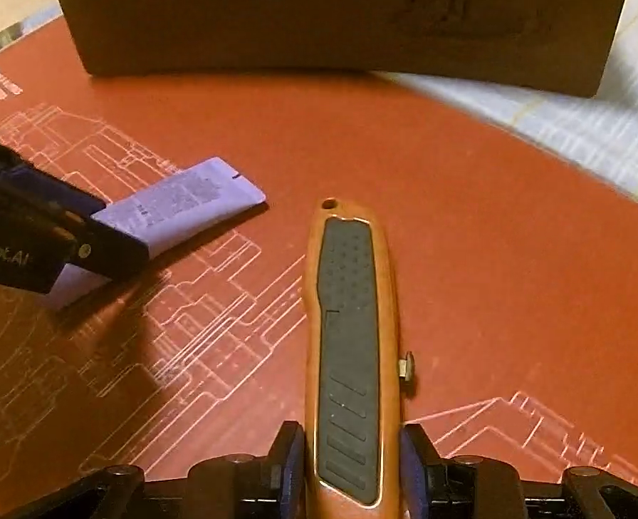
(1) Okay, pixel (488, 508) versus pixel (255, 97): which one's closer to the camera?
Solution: pixel (488, 508)
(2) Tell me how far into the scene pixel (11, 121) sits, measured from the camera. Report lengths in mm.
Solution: approximately 320 millimetres
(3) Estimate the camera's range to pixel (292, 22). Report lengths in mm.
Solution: approximately 286 millimetres
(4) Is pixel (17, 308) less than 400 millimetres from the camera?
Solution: yep
